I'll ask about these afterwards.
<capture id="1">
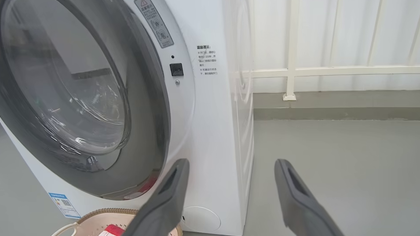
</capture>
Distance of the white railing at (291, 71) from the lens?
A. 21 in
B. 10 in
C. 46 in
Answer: C
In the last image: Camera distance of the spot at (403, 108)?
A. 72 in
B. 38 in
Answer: B
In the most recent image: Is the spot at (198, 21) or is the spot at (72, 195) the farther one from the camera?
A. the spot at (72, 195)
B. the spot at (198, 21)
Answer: A
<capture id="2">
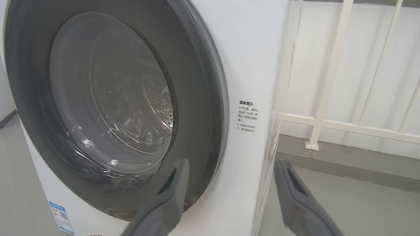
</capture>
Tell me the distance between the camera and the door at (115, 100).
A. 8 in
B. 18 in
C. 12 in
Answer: B
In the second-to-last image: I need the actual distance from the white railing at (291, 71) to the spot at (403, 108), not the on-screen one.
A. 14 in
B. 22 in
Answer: B
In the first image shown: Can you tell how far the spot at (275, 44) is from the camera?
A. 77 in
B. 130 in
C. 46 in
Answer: C
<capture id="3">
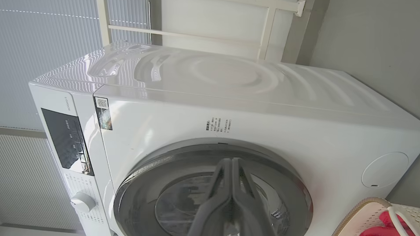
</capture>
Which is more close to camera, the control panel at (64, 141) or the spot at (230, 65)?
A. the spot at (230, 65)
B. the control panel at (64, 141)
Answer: B
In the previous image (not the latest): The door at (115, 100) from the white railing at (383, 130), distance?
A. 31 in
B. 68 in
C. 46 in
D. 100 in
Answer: C
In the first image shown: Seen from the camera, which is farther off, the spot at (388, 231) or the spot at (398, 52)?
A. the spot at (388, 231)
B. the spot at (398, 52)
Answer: B
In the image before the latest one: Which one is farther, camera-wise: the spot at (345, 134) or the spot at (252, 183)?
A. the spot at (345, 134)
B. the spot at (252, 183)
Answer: A
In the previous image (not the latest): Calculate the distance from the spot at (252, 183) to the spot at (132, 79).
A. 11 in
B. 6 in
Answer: A
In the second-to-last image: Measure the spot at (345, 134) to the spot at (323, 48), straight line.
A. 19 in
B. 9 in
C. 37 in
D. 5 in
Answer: A
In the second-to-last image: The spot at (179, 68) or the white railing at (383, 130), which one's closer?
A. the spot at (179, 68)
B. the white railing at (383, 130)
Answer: A
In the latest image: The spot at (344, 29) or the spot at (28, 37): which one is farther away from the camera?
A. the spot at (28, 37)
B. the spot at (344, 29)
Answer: A
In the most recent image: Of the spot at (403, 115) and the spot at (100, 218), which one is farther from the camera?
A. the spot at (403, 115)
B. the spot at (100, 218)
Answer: B
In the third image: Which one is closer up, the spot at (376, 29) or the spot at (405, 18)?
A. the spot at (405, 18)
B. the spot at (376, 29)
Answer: A
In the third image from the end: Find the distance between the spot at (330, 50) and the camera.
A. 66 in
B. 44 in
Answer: B
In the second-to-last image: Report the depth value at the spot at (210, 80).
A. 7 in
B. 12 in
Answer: B
